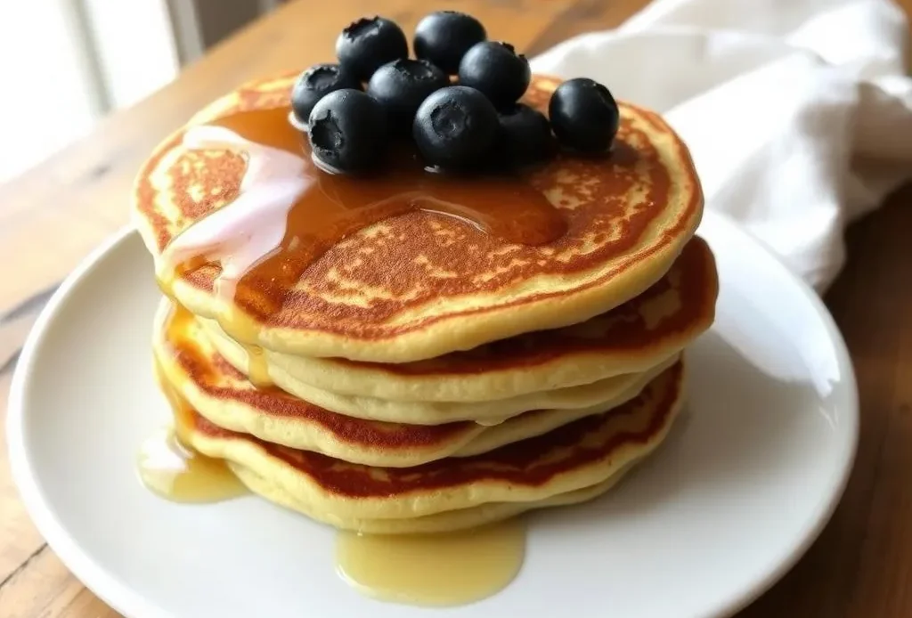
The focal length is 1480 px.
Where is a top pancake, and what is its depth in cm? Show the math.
Pixel: (429, 254)
Edges: (156, 258), (689, 235)
Span in the image = √((689 − 156)² + (258 − 235)²) = 533 px
Actual span ≈ 10.4 cm
Distance = focal length × actual span / span in the image = 1480 × 10.4 / 533 = 28.9 cm
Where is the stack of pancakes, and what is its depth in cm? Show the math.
Pixel: (429, 336)
Edges: (156, 345), (708, 326)
Span in the image = √((708 − 156)² + (345 − 326)²) = 552 px
Actual span ≈ 10.9 cm
Distance = focal length × actual span / span in the image = 1480 × 10.9 / 552 = 29.2 cm
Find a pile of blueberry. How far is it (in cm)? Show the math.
Pixel: (442, 104)
Edges: (294, 87), (616, 115)
Span in the image = √((616 − 294)² + (115 − 87)²) = 323 px
Actual span ≈ 6.9 cm
Distance = focal length × actual span / span in the image = 1480 × 6.9 / 323 = 31.6 cm
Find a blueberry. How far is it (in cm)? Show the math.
Pixel: (455, 126)
Edges: (421, 154), (488, 101)
Span in the image = √((488 − 421)² + (154 − 101)²) = 85 px
Actual span ≈ 1.8 cm
Distance = focal length × actual span / span in the image = 1480 × 1.8 / 85 = 31.3 cm
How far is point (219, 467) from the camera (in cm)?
30.5
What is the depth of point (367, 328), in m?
0.27
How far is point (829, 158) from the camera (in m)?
0.40
